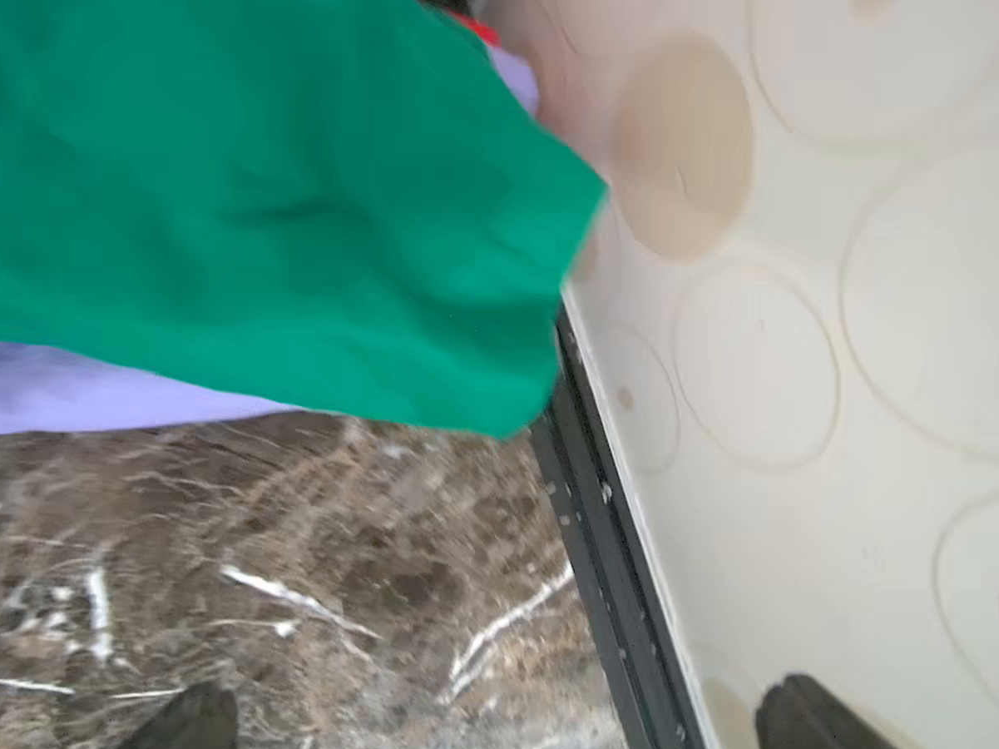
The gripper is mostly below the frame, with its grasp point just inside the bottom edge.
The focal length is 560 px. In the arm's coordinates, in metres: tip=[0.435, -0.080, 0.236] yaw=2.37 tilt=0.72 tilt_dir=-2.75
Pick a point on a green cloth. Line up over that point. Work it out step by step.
Green cloth: pixel (271, 203)
Where the gripper would land: (365, 566)
Offset right in the picture ≈ -0.053 m
Offset up in the picture ≈ 0.141 m
Picture right, in the arm's axes = (cos(yaw), sin(yaw)) = (cos(2.37), sin(2.37)) = (-0.717, 0.697)
Picture up, in the arm's axes = (-sin(yaw), cos(yaw)) = (-0.697, -0.717)
Move = offset right × picture right + offset up × picture up = -0.053 × (-0.717, 0.697) + 0.141 × (-0.697, -0.717) = (-0.060, -0.138) m
New position = tip + move = (0.435, -0.080) + (-0.060, -0.138) = (0.375, -0.218) m
Distance to move = √((-0.060)² + (-0.138)²) = 0.150 m
Lined up before the move (within 0.02 m)? 0.150 ≥ 0.02, so no
